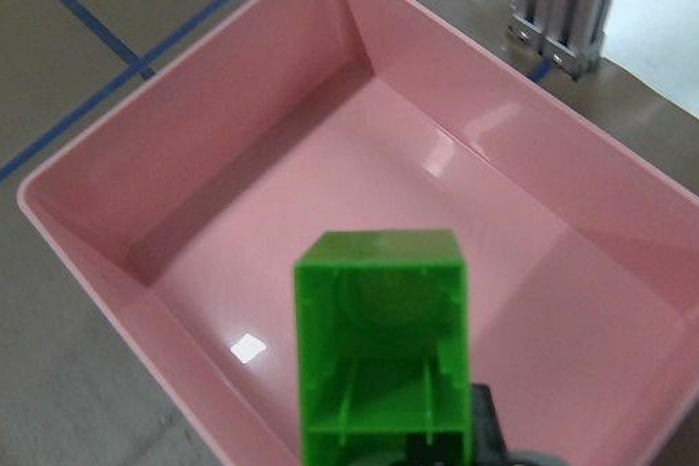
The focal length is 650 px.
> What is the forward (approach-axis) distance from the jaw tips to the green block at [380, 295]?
approximately 8 millimeters
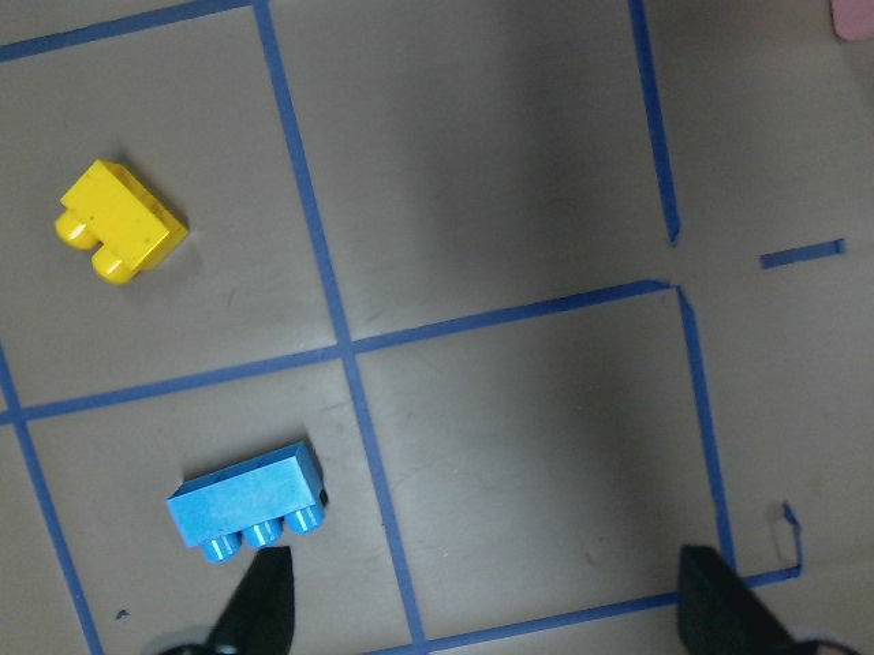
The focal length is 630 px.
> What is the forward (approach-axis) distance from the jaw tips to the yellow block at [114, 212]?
approximately 248 millimeters
